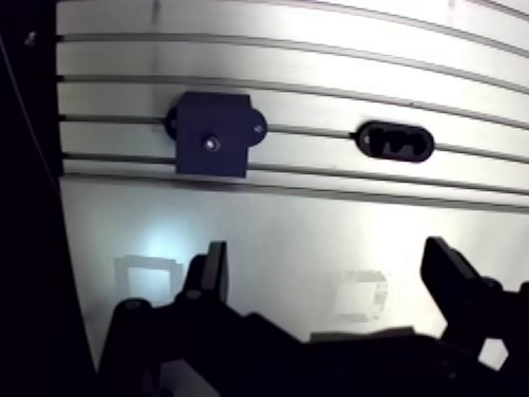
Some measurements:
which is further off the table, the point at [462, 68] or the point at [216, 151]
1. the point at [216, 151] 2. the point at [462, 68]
1.
